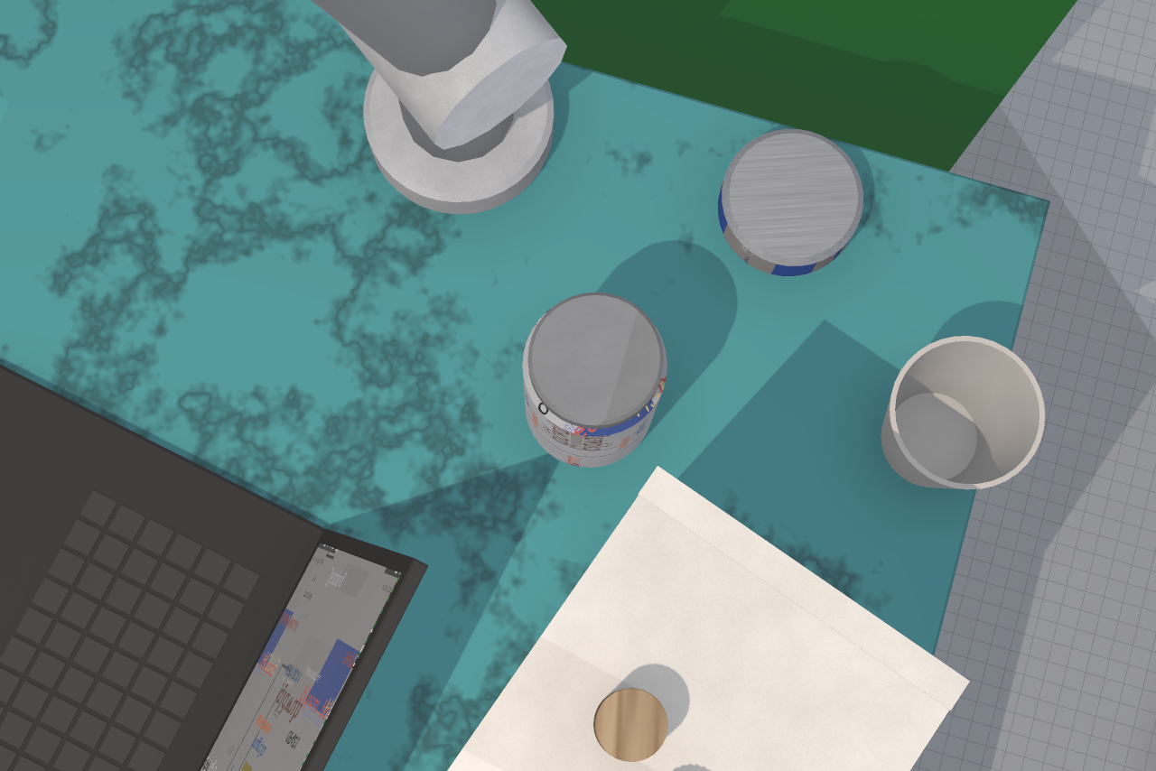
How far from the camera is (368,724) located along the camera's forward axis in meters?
1.077

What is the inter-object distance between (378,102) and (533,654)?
444mm

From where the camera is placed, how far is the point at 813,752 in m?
0.775

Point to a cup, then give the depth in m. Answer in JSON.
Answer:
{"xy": [963, 415], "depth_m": 1.111}

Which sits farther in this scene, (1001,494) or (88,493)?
(1001,494)

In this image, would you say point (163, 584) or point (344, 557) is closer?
point (344, 557)

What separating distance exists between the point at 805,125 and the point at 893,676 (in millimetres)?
1009

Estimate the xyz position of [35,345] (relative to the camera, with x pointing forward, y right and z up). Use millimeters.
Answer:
(1113, -327, 24)

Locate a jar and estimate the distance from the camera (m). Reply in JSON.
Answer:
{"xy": [592, 378], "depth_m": 0.960}

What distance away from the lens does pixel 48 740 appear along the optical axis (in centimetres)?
106.0

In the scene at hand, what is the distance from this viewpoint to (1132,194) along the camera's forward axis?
71.16 inches

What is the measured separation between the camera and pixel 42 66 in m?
1.143

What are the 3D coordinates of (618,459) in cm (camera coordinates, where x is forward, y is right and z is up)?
(109.7, 2.4, -4.4)

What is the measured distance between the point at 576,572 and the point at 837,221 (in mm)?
260

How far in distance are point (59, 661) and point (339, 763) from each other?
0.564 feet

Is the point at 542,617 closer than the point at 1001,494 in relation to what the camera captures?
Yes

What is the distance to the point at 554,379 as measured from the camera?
95.9cm

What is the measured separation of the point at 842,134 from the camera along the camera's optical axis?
5.619ft

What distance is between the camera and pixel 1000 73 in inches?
58.04
